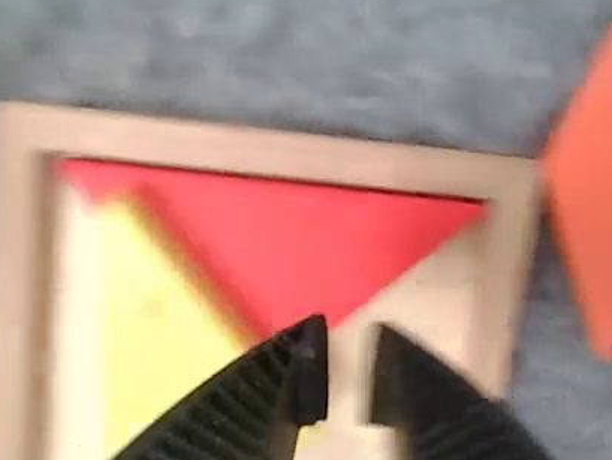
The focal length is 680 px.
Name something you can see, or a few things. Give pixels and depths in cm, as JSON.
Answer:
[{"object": "red triangle", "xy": [280, 232], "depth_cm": 15.3}]

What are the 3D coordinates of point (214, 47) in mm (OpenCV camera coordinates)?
(-21, -42, 159)

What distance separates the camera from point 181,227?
0.510 feet

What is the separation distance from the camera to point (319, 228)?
152 mm

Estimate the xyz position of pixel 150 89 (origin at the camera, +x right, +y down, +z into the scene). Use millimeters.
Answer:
(-36, -33, 162)

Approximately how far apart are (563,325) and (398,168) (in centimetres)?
5.8

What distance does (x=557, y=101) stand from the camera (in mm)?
153

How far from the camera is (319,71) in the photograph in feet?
0.516

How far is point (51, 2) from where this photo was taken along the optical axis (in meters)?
0.161

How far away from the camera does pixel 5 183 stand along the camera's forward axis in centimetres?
15.7

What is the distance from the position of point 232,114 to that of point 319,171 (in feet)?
0.088

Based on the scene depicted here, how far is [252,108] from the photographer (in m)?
0.160

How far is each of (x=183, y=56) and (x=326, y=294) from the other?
6.4 cm

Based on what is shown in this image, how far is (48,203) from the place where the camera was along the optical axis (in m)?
0.161

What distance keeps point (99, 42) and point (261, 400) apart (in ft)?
0.326
